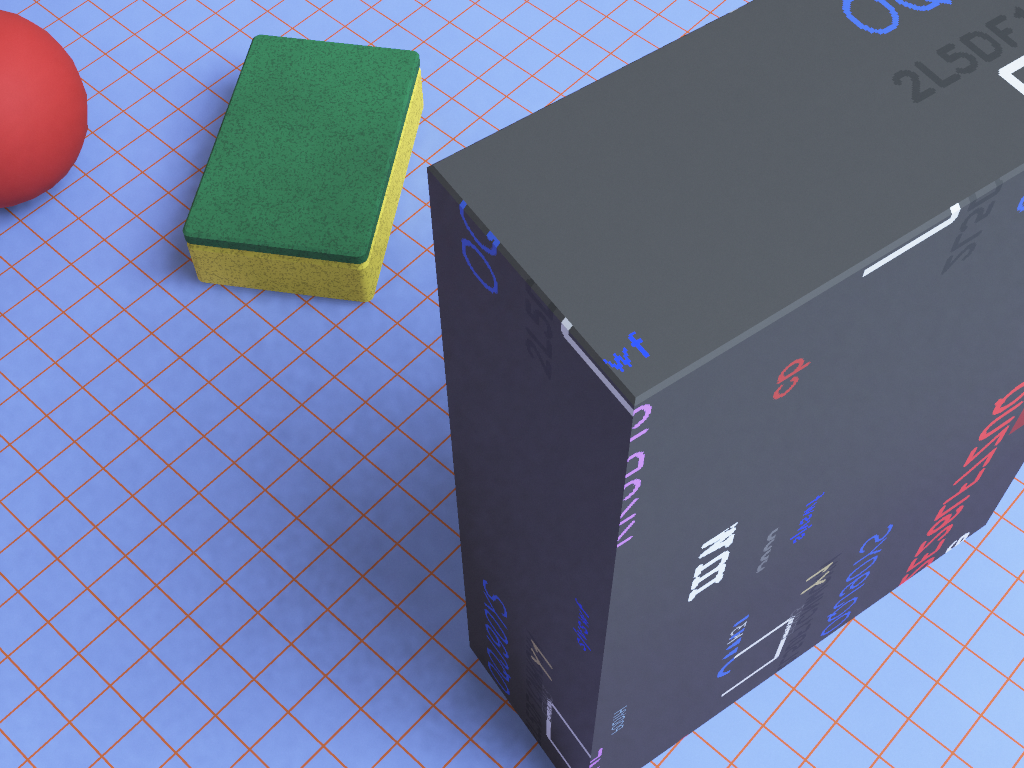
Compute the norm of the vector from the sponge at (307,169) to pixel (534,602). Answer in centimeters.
21.9

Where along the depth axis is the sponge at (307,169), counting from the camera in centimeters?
48.4

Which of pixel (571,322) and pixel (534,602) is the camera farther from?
pixel (534,602)

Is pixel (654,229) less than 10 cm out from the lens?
Nope

